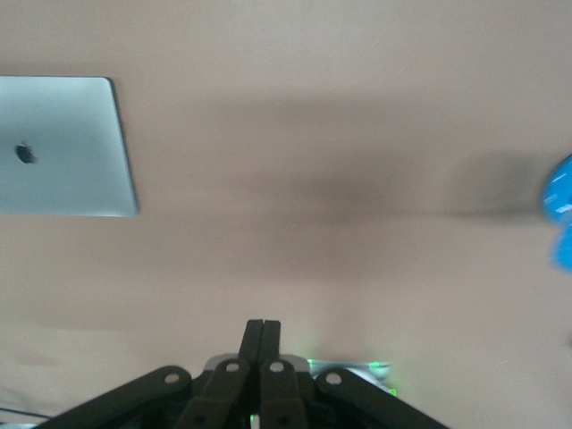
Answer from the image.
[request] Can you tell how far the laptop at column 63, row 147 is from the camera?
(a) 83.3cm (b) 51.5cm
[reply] (b) 51.5cm
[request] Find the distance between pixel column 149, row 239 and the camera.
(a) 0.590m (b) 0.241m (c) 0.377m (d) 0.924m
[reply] (a) 0.590m
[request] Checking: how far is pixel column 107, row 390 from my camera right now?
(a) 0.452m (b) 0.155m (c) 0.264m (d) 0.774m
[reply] (d) 0.774m
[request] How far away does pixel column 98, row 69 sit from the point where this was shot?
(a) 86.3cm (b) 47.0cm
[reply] (b) 47.0cm
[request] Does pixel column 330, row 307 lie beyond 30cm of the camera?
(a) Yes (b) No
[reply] (a) Yes
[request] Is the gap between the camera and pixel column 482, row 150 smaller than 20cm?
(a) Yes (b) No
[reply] (b) No
